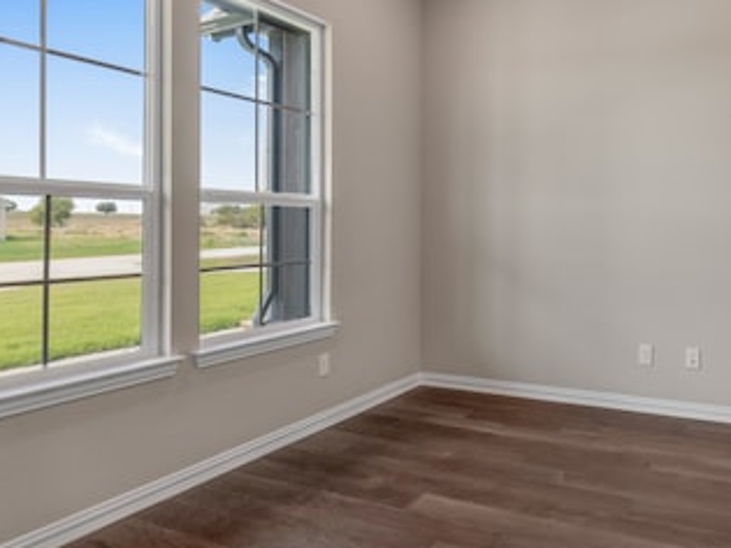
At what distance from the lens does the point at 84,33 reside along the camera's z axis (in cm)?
253

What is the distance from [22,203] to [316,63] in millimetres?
1654

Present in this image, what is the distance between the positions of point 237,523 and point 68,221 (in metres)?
1.29

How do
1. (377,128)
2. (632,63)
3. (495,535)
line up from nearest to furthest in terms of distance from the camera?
(495,535) < (632,63) < (377,128)

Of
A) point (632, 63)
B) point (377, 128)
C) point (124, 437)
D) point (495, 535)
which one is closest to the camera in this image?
point (495, 535)

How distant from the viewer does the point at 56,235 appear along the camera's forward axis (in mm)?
2498

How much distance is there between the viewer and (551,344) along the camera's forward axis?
144 inches

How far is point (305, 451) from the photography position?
125 inches

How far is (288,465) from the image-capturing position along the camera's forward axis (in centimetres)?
301

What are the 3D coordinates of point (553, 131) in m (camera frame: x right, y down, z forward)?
(1.20, -0.91, 3.53)

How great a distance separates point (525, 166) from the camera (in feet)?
12.0

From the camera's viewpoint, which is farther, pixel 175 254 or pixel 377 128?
pixel 377 128

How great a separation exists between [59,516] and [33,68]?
5.19 feet

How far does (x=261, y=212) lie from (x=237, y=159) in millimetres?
301

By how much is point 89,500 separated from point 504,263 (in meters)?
2.43

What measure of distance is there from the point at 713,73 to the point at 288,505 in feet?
9.95

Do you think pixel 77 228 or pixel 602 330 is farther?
pixel 602 330

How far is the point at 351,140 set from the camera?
3587 millimetres

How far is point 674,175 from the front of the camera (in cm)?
309

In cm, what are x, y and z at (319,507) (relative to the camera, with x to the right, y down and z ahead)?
(-14, 92, 255)

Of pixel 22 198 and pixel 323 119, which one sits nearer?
pixel 22 198

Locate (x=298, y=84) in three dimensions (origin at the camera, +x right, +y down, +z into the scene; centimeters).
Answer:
(-33, -106, 340)

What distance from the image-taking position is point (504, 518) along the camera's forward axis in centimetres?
230
